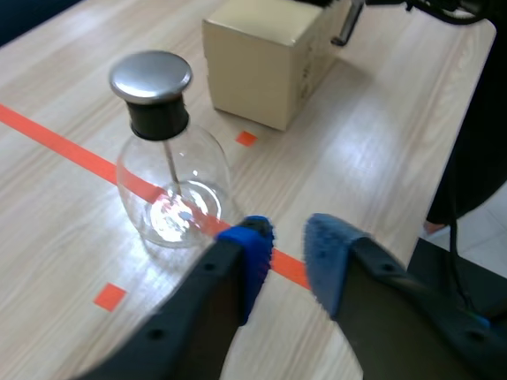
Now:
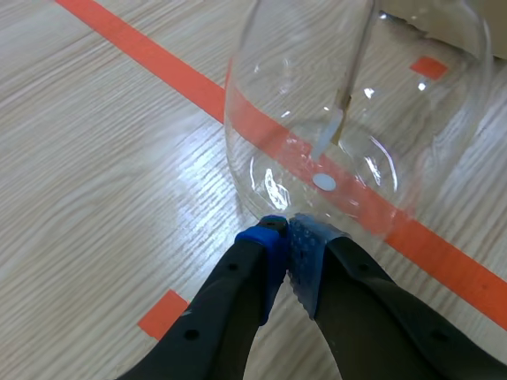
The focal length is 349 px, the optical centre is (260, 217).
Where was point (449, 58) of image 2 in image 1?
[256, 132]
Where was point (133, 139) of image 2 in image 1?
[78, 208]
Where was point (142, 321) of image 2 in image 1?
[95, 299]
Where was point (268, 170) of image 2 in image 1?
[155, 214]
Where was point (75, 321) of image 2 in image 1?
[60, 307]
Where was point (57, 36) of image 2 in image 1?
[19, 152]
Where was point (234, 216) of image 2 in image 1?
[139, 241]
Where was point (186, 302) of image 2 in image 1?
[117, 287]
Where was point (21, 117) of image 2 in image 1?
[6, 206]
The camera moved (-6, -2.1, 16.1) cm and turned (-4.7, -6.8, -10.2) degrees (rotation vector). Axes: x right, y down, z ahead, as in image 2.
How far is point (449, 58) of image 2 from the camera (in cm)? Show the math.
In image 1: (256, 132)
Lens distortion: small
Corrected for the turn = (256, 132) rotated by (4.7, 6.8, 10.2) degrees = (316, 105)
Parallax in x = 316 − 449 = -133 px
Pixels from centre = 316 − 260 = 56 px
Depth = (focal length × move right − pixels from centre × move ahead) ÷ parallax = (349 × (-6) − 56 × 16.1) ÷ (-133) = (-2094 − 901.6) ÷ (-133) = -2995.6 ÷ (-133) = 22.5 cm
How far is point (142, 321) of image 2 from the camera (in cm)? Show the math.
In image 1: (95, 299)
Lens distortion: small
Corrected for the turn = (95, 299) rotated by (4.7, 6.8, 10.2) degrees = (136, 241)
Parallax in y = 241 − 321 = -80 px
Pixels from centre = 241 − 217 = 24 px
Depth = (focal length × move down − pixels from centre × move ahead) ÷ parallax = (349 × (-2.1) − 24 × 16.1) ÷ (-80) = (-732.9 − 386.4) ÷ (-80) = -1119.3 ÷ (-80) = 14.0 cm
